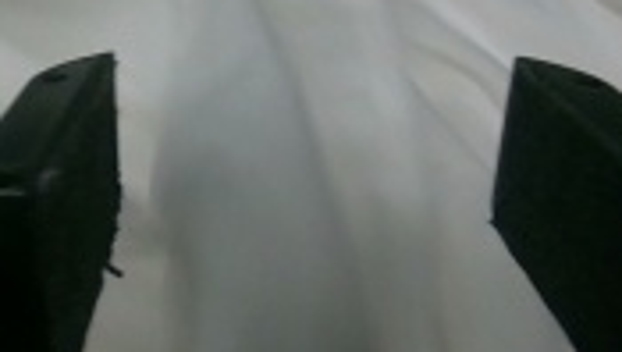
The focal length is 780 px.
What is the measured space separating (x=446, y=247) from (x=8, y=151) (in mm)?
157

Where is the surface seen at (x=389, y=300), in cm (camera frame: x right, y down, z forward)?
(1.9, 3.1, 20.7)

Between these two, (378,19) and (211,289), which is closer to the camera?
(211,289)

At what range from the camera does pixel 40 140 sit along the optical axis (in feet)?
0.255

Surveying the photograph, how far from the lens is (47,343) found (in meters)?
0.076

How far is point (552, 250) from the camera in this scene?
9.5cm

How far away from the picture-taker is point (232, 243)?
0.670 ft

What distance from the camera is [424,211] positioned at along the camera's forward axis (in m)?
0.219

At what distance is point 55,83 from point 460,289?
146 millimetres

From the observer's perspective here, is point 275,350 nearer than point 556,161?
No

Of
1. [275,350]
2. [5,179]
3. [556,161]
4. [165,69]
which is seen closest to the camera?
[5,179]

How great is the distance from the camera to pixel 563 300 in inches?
3.69

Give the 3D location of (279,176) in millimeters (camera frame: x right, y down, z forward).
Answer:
(-9, 0, 213)

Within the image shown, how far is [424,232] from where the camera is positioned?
8.52 inches

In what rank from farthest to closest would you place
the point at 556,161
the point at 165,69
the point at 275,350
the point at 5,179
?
1. the point at 165,69
2. the point at 275,350
3. the point at 556,161
4. the point at 5,179

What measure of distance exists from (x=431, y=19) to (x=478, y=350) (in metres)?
0.103

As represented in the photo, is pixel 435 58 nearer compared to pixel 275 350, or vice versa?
pixel 275 350

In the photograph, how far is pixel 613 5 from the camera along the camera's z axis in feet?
0.845

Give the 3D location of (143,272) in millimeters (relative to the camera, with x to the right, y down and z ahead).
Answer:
(-45, 25, 206)

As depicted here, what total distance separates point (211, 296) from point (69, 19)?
0.107m

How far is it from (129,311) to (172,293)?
1.2cm

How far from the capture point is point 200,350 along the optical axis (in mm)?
193
